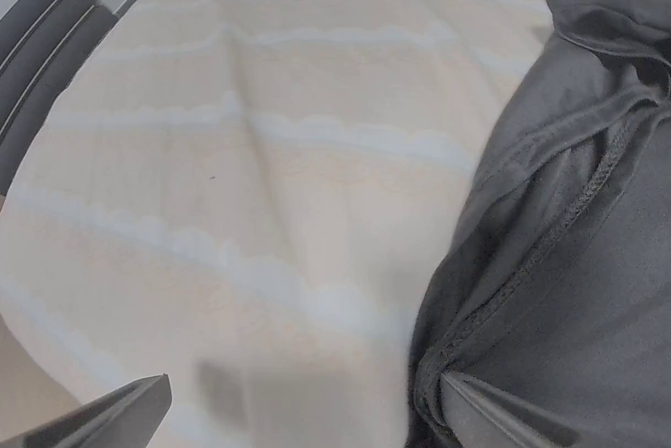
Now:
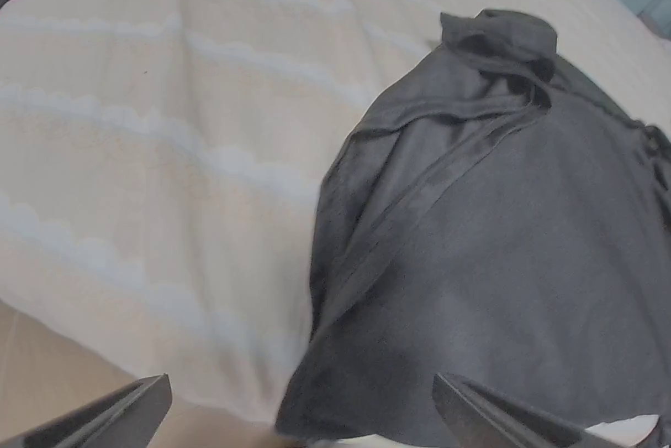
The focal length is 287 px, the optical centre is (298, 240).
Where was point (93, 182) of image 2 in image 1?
[176, 336]
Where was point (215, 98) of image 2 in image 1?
[307, 210]
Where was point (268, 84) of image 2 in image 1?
[375, 176]
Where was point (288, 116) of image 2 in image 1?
[412, 225]
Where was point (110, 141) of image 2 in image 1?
[187, 282]
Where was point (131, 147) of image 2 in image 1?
[213, 291]
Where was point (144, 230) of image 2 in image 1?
[246, 403]
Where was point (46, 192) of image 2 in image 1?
[127, 343]
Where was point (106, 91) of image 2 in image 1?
[171, 209]
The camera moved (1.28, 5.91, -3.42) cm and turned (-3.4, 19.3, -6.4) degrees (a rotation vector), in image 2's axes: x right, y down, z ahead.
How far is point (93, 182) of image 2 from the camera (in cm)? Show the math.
Same point in image 1: (176, 336)
Lens distortion: too large to triangulate
Depth by eye: about 13.1 cm
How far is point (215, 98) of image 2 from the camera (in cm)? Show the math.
Same point in image 1: (307, 210)
Lens distortion: too large to triangulate
Depth by eye: about 15.1 cm
